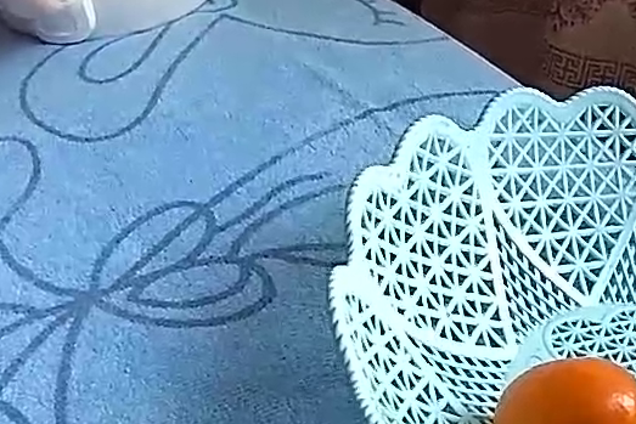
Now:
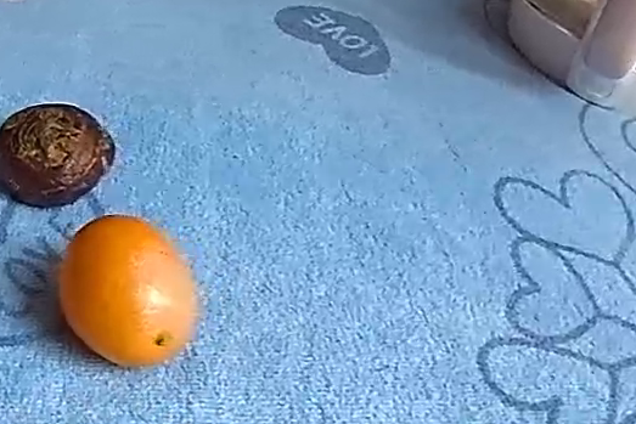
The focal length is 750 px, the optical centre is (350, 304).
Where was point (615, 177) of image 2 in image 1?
[36, 127]
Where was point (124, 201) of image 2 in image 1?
out of view
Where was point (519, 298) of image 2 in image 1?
out of view
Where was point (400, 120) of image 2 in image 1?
out of view
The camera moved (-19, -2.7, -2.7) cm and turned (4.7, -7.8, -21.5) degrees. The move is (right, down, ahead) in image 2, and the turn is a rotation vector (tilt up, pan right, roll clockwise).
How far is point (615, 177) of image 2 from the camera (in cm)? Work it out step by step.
Same point in image 1: (36, 127)
Lens distortion: too large to triangulate
Estimated depth ≈ 34.9 cm
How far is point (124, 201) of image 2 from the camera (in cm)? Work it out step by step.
Same point in image 1: out of view, so can't triangulate
Estimated depth ≈ 24.8 cm
